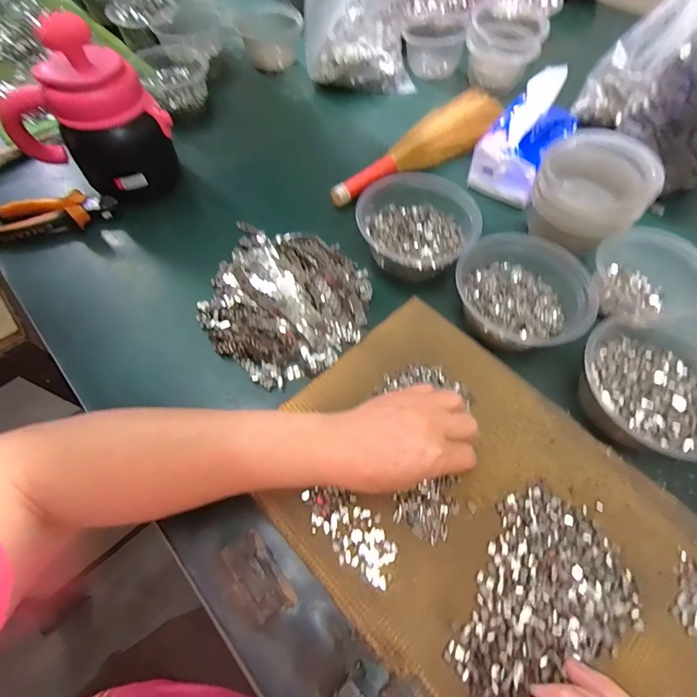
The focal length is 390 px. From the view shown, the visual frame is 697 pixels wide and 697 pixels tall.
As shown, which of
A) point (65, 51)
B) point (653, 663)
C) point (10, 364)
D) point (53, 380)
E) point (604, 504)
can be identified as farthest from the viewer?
point (53, 380)

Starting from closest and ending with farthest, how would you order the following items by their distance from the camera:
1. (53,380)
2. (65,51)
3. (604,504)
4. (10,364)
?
(604,504), (65,51), (10,364), (53,380)

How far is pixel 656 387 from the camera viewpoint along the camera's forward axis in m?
0.35

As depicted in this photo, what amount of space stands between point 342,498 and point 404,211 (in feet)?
1.12

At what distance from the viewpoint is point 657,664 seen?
0.27 metres

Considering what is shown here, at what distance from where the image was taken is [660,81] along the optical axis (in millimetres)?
462

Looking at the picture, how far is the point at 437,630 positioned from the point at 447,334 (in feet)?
0.87

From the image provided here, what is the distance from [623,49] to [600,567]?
0.66 meters

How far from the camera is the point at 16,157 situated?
1.735ft

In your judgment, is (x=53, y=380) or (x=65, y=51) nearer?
(x=65, y=51)

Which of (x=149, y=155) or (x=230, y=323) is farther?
(x=149, y=155)

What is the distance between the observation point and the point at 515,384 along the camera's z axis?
15.56 inches

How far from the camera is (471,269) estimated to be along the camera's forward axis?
16.74 inches

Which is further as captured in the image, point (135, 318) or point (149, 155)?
point (149, 155)

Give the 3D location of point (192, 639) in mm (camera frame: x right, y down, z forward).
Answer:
(-161, 302, 392)

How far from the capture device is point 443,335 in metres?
0.42

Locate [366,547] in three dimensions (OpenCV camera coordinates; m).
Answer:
(0.015, 0.161, 0.308)

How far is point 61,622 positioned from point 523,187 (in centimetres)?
125.0

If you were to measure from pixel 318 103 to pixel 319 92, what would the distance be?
15 mm

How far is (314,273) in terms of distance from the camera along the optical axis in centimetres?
40.7

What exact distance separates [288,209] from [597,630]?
0.69 m

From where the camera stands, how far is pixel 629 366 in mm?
362

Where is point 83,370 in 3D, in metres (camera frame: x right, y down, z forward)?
(-0.262, 0.022, 0.382)
